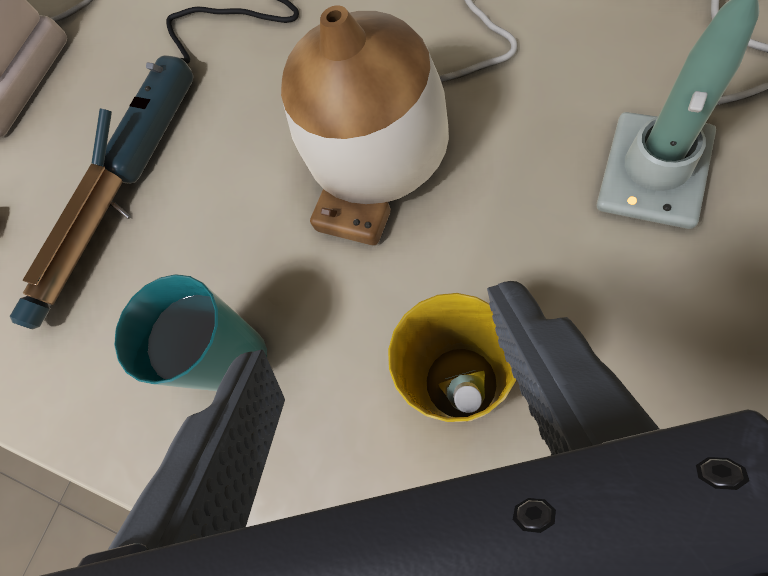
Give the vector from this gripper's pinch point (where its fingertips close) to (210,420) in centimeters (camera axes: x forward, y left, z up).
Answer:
(-3.3, 4.2, -1.5)

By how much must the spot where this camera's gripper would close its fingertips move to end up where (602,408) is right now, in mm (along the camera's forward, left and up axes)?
(-69, -39, -3)

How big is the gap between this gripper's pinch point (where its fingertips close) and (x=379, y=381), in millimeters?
223

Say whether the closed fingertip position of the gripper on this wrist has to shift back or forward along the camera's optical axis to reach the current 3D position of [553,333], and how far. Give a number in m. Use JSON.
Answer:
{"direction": "back", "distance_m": 0.043}

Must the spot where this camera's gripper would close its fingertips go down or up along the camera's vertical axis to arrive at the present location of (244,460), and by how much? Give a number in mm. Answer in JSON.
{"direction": "down", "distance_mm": 24}

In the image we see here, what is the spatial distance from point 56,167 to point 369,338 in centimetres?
39.1

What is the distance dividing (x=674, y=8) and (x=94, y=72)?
23.28 inches

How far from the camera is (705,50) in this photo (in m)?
0.27

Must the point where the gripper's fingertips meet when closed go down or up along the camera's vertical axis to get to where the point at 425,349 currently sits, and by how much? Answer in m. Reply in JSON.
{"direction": "down", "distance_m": 0.024}

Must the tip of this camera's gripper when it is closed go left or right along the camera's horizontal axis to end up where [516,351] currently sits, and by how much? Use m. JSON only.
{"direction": "right", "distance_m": 0.032}

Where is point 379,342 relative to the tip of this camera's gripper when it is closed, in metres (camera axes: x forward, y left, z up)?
(0.227, 0.003, -0.024)

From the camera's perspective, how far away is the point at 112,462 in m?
0.39

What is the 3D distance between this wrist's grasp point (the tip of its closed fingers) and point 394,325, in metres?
0.23

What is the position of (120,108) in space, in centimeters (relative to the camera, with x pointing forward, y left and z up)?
(52.8, 28.0, 19.1)

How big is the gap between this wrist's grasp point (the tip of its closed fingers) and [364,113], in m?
0.22

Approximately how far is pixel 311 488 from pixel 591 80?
0.40 m

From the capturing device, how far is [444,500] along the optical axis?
0.204ft

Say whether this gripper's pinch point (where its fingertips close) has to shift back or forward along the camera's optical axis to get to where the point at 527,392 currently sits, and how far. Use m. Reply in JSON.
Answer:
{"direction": "back", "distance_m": 0.039}

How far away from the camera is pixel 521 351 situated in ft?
0.36

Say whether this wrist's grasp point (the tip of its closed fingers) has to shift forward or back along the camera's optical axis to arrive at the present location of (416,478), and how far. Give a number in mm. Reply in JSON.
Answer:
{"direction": "forward", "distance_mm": 188}
